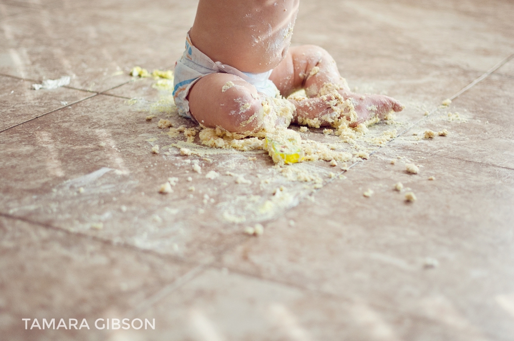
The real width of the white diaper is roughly 0.5 ft.
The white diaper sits 4.0 ft from the camera.
